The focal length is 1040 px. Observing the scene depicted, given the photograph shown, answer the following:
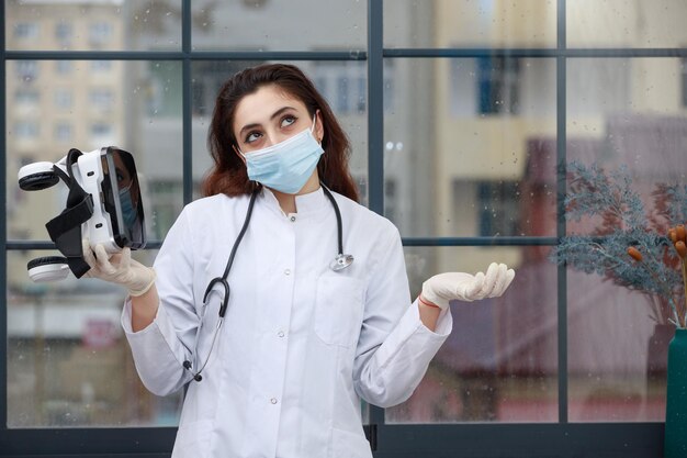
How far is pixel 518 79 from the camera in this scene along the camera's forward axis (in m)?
3.60

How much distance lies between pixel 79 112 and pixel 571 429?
2004mm

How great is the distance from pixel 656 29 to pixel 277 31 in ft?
4.32

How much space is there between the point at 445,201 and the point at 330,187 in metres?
1.48

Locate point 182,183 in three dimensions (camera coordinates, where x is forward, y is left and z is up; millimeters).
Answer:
(3545, 548, 153)

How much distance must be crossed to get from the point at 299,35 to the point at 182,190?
66 cm

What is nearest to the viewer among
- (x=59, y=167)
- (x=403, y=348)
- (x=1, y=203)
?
(x=59, y=167)

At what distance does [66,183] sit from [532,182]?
2263 millimetres

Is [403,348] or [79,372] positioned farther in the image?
[79,372]

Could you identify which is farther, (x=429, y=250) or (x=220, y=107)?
(x=429, y=250)

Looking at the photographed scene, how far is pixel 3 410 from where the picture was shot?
351cm

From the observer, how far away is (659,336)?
3.58 m

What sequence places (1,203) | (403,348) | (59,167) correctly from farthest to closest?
(1,203)
(403,348)
(59,167)

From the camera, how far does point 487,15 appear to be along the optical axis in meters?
3.60

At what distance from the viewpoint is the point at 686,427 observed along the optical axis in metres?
3.24

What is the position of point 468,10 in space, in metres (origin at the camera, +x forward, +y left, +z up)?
(3.60, -0.43, 0.76)

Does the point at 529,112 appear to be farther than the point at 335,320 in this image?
Yes

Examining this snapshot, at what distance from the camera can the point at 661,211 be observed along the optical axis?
353 centimetres

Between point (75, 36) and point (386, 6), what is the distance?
107 centimetres

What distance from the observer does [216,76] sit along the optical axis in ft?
11.7

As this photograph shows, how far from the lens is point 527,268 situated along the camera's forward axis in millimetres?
3580

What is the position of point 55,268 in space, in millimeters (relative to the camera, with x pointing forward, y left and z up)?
(1555, 431, -59)

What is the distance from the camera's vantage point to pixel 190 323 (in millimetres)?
1911
